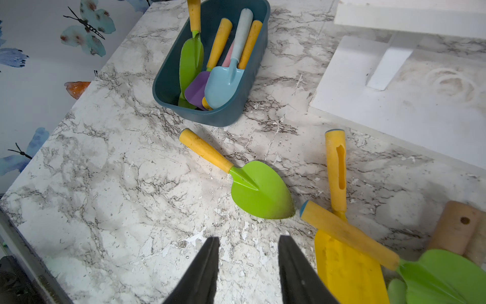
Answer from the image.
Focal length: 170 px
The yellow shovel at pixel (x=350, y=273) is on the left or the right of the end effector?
For the yellow shovel at pixel (x=350, y=273), it's right.
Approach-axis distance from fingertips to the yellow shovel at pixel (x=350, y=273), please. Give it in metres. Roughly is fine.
0.06 metres from the fingertips.
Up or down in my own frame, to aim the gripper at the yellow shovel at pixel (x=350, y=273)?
Move down.
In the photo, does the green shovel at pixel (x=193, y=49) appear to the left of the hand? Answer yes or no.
yes
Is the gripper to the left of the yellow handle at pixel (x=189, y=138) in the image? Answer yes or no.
no
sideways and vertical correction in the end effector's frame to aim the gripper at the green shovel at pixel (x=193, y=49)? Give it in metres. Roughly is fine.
The gripper should go 0.10 metres to the left and 0.10 metres up.
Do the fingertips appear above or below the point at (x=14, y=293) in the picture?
In the picture, the fingertips are above the point at (x=14, y=293).
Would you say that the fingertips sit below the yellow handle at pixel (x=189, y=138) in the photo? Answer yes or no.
Yes.
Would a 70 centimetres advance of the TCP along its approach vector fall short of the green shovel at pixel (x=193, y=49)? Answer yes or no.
no
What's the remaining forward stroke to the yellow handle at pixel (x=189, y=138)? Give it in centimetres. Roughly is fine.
That'd be 19 centimetres.
